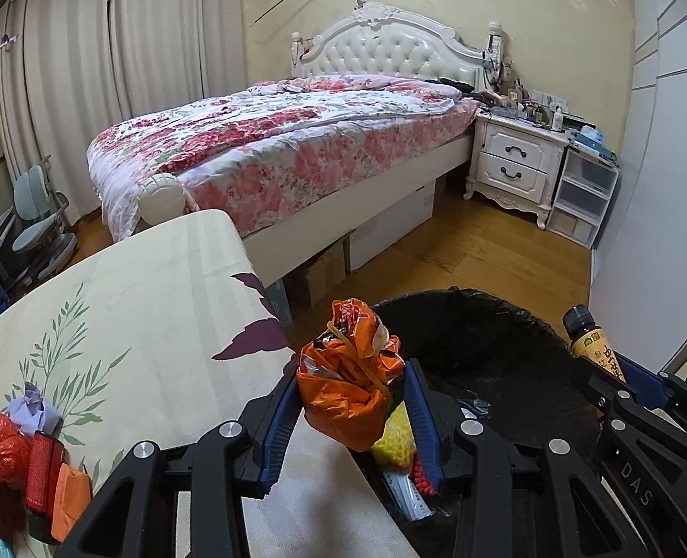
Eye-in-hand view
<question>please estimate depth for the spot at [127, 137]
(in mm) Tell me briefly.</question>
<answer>1156mm from the camera.</answer>
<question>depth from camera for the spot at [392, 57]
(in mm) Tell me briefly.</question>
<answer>About 1793mm.</answer>
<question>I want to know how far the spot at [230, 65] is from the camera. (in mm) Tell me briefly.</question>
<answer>That's 2389mm.</answer>
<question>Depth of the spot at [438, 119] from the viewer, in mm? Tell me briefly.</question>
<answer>I'd estimate 1135mm.</answer>
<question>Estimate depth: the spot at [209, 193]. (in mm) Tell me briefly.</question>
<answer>Approximately 557mm.</answer>
